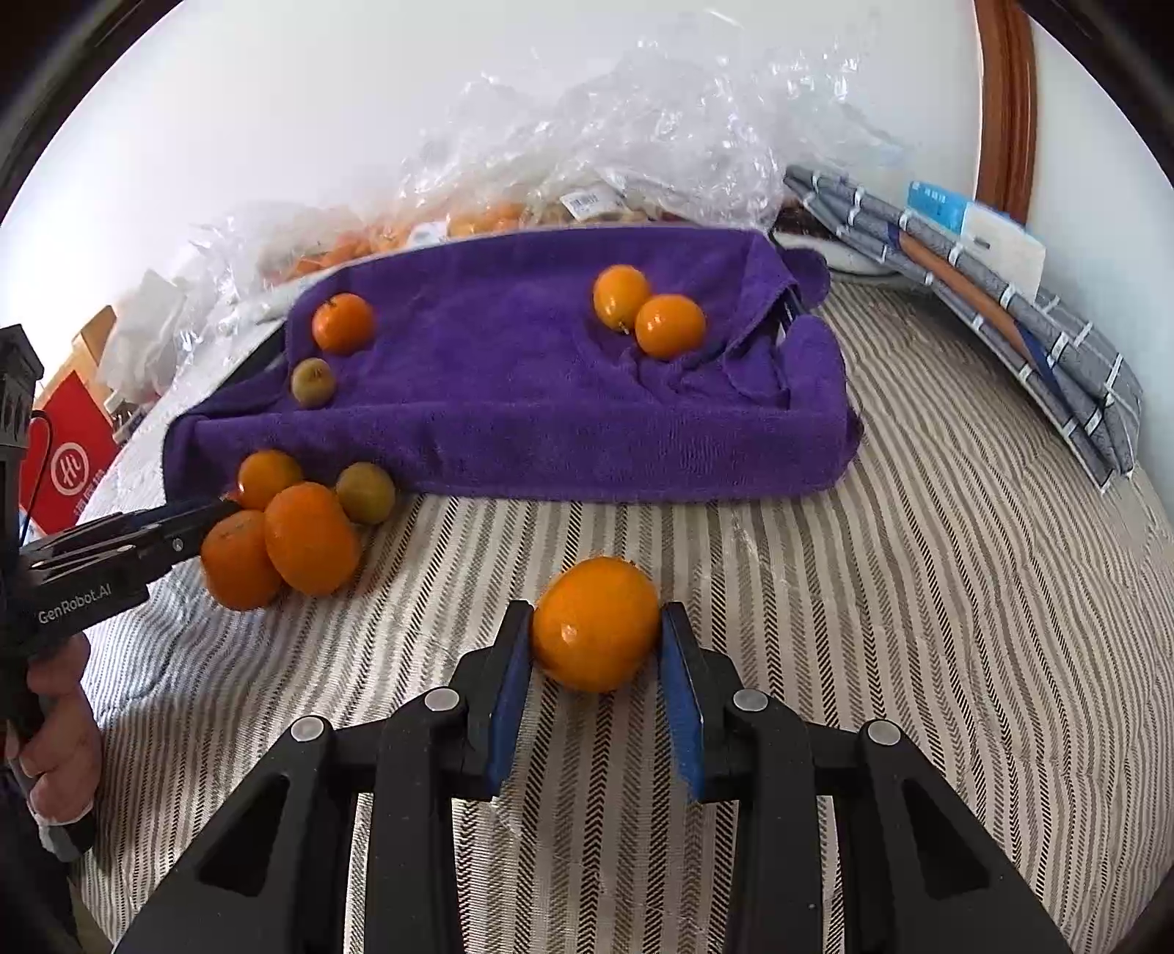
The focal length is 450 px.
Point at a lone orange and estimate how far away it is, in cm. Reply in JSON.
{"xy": [596, 624], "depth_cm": 10.1}
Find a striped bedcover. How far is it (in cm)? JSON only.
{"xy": [918, 588], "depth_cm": 12.2}
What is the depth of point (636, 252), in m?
0.27
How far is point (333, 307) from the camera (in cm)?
23.5
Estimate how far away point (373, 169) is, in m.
0.37
